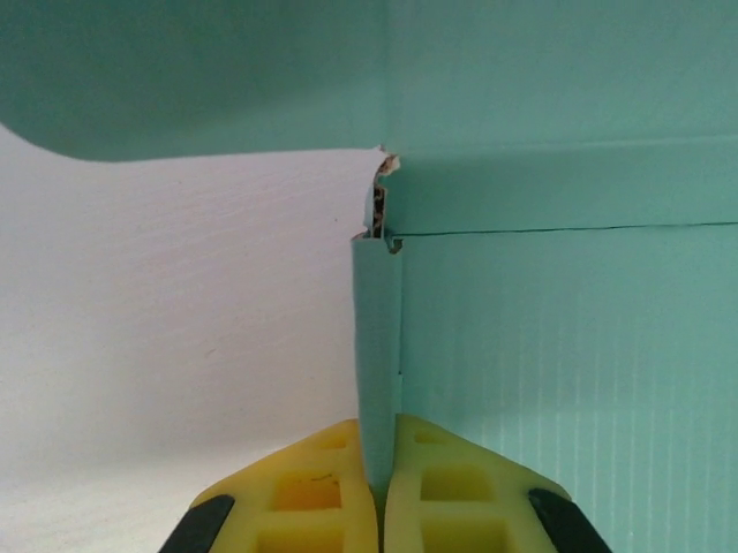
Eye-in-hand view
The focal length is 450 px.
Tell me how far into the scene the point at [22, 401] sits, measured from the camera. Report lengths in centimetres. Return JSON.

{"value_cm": 10.3}

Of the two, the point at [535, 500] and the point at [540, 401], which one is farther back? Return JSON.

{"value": "point at [540, 401]"}

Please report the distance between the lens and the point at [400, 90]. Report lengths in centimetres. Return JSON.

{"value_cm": 10.1}

